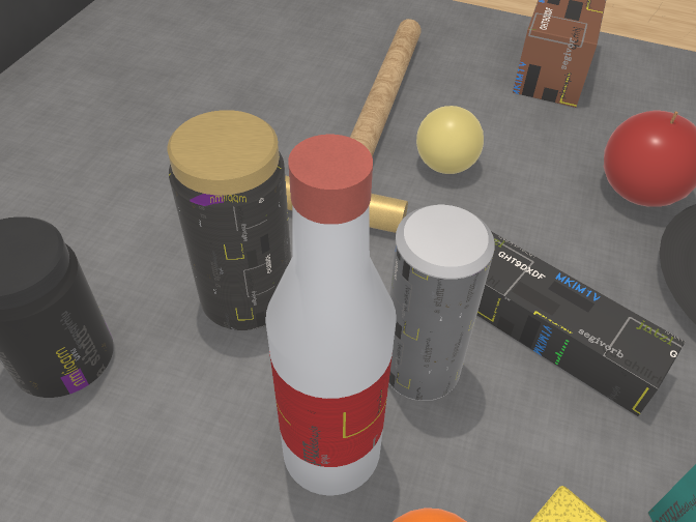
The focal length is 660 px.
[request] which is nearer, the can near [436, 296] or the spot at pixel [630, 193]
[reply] can near [436, 296]
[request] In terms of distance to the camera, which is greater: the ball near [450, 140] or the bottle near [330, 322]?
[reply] ball
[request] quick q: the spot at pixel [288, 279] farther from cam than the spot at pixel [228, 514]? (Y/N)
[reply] N
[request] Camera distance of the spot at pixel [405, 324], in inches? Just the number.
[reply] 14.7
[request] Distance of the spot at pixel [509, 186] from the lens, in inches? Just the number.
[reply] 22.4
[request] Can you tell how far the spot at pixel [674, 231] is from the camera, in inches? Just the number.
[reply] 20.3
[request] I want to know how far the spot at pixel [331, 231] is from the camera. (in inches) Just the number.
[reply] 9.5
